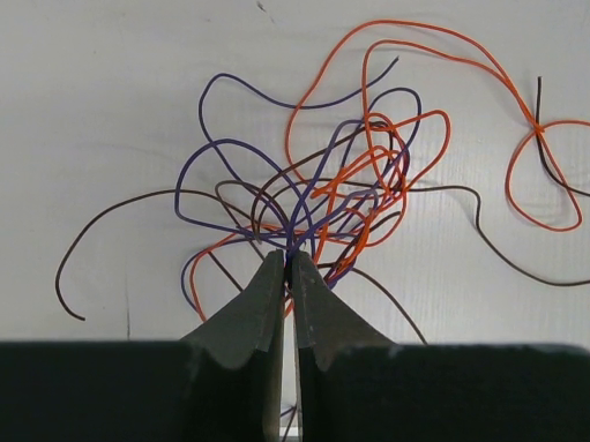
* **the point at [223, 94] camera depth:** 28 cm
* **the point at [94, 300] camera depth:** 29 cm
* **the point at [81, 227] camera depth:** 28 cm
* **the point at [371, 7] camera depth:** 27 cm
